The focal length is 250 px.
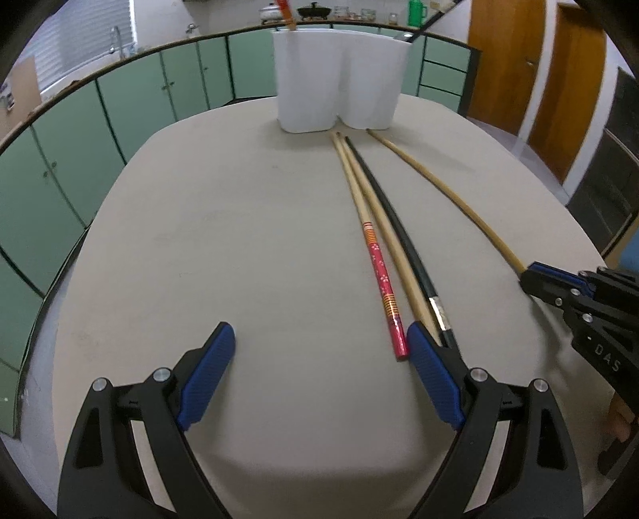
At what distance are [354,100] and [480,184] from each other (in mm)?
165

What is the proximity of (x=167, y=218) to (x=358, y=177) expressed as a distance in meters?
0.160

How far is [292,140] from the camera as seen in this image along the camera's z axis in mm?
239

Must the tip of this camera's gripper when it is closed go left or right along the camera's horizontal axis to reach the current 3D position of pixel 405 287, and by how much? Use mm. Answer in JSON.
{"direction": "right", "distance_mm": 48}

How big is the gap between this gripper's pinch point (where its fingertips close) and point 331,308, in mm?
13

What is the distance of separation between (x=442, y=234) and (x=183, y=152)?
287 mm

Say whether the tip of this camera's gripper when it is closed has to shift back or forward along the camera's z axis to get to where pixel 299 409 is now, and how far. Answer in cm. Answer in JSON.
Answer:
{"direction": "back", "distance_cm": 3.7}

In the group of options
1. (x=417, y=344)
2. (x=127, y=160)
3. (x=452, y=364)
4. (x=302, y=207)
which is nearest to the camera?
(x=452, y=364)

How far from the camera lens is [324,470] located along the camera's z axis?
0.249 ft

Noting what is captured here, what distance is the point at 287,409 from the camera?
94 millimetres

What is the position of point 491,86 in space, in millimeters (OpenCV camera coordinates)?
(1780, -1831, 1584)

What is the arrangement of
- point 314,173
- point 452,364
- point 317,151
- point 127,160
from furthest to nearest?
1. point 127,160
2. point 317,151
3. point 314,173
4. point 452,364

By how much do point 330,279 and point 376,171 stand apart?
11.9 cm

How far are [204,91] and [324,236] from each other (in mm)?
2074

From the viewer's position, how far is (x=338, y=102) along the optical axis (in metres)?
0.236

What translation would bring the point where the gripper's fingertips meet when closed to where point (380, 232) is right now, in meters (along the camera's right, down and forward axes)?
(0.039, -0.053, 0.026)

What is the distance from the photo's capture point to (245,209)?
171 mm

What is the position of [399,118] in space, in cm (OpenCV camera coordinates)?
(11.1, -20.1, 29.1)

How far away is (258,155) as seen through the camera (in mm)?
221

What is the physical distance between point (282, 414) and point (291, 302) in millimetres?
58

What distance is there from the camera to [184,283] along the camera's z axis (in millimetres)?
133

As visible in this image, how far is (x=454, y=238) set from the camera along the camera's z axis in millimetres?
155

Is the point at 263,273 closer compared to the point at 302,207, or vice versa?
the point at 263,273

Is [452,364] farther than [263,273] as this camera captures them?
No

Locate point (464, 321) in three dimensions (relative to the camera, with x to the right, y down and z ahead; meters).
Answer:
(0.080, 0.034, 0.117)

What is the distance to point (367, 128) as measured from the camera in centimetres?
26.0

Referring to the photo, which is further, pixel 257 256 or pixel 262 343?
pixel 257 256
